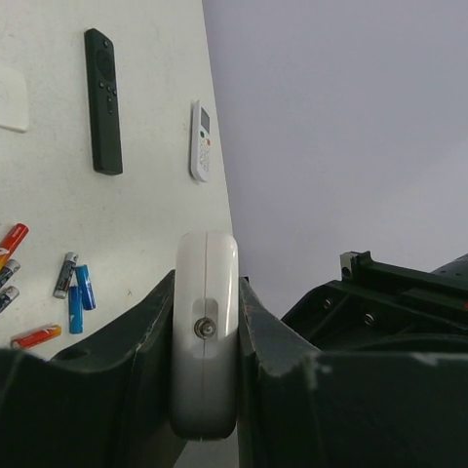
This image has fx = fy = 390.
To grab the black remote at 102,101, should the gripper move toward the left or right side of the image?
left
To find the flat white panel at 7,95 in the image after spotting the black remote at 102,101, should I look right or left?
left
